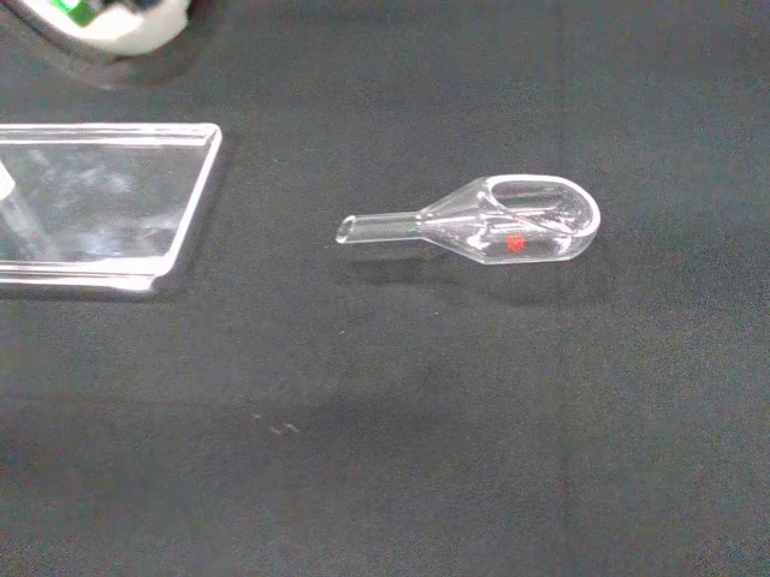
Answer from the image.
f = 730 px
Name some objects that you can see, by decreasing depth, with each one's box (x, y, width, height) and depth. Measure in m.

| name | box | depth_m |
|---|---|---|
| clear plastic tray | [0, 124, 221, 167] | 0.350 |
| clear glass funnel | [337, 176, 263, 88] | 0.301 |

